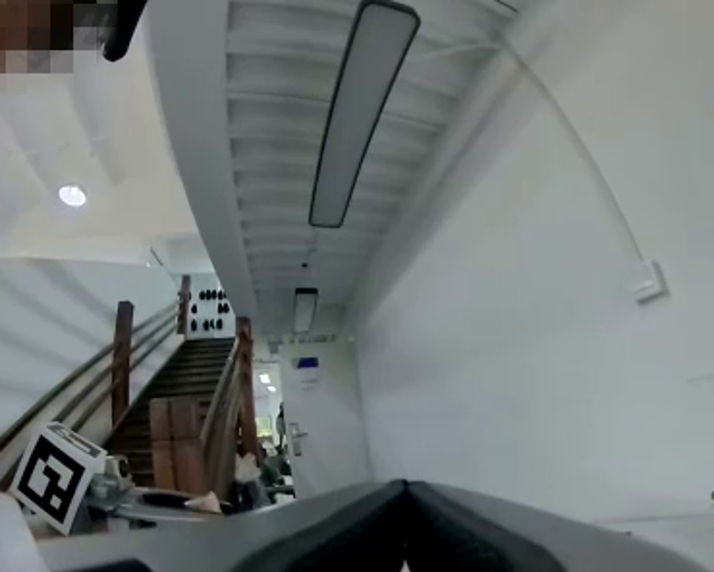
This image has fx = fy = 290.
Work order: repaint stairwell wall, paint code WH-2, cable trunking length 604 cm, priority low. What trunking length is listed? The listed trunking length is 604 cm.
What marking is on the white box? It has a black and white square marker pattern, like a fiducial tag.
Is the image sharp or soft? The image is rather soft, with fine details blurred in the distance.
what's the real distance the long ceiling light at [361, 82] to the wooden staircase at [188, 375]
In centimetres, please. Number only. 424.1
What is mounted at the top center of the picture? It is a long rectangular light fixture with a dark frame.
